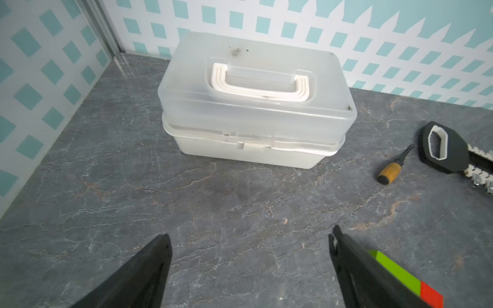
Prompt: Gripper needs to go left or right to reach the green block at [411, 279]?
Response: right

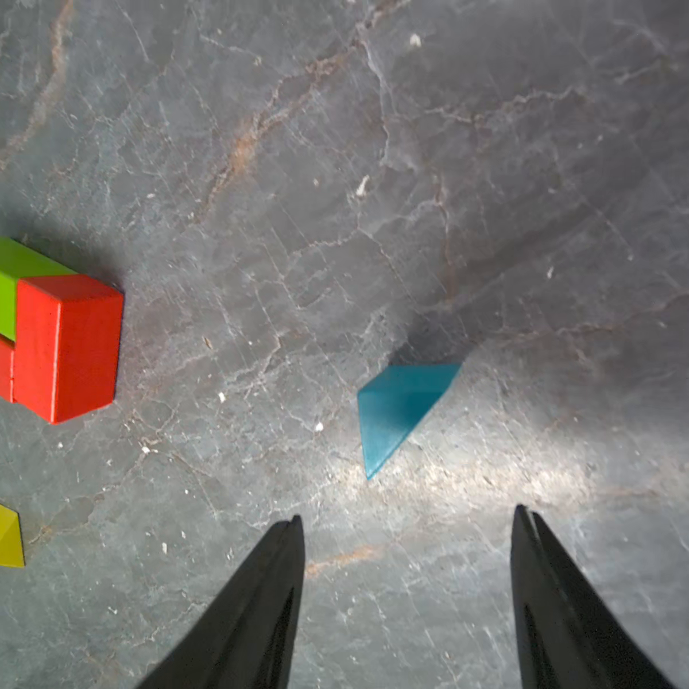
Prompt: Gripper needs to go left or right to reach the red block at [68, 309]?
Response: left

